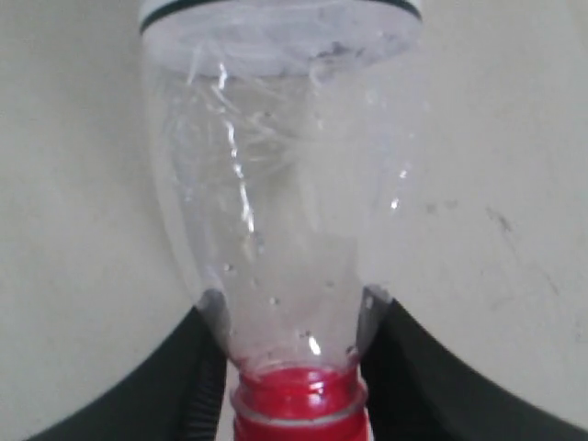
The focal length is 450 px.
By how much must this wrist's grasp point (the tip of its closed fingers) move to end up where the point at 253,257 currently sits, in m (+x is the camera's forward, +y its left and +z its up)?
(0.010, 0.013, 0.017)

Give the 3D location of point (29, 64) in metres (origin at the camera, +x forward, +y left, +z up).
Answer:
(0.116, 0.067, 0.035)

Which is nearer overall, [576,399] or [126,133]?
[126,133]

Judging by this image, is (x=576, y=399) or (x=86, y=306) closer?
(x=86, y=306)

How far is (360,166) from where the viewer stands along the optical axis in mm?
140

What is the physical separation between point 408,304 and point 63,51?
0.123 meters

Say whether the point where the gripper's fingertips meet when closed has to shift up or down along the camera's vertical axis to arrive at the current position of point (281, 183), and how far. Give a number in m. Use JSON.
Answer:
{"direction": "up", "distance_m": 0.039}

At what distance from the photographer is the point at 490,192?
15.4 cm

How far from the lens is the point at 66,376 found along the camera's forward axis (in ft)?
0.394

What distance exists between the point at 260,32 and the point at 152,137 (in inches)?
1.71

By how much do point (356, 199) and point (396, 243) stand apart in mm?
20

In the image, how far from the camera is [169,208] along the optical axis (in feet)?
0.412

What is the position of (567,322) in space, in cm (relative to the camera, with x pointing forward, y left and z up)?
(16.4, -9.8, -4.4)

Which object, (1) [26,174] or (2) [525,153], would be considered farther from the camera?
(2) [525,153]

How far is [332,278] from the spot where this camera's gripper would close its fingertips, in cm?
2.3

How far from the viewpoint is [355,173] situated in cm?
13.9

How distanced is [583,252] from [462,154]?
61mm

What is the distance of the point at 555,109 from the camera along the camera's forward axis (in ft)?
0.526

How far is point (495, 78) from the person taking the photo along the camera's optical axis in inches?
6.05

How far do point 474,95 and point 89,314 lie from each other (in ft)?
0.444

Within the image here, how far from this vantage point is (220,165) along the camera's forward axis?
12.8cm

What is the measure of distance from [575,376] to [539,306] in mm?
31

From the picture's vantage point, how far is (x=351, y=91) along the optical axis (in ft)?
0.457

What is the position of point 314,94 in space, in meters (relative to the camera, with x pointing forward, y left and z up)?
(0.136, -0.007, 0.032)

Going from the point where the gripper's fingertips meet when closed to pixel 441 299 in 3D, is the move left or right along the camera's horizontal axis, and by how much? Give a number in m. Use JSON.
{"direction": "right", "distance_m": 0.047}
